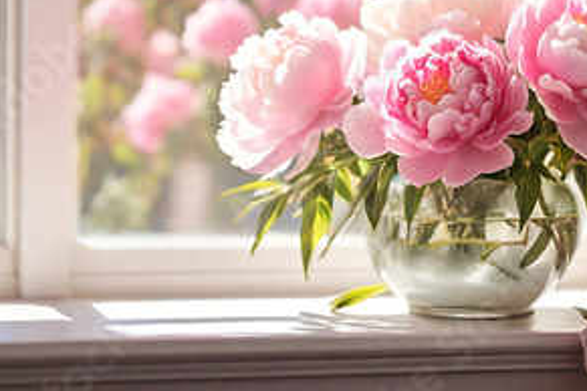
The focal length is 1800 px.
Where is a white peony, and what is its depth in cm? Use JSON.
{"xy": [442, 3], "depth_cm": 130.4}
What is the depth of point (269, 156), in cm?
129.4
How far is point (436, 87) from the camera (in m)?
1.227
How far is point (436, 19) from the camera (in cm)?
128.5
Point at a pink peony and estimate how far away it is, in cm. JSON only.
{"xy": [440, 109], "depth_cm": 121.8}
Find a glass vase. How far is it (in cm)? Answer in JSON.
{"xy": [475, 246], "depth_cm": 130.8}
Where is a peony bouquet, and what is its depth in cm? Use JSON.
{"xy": [505, 93], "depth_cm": 123.0}
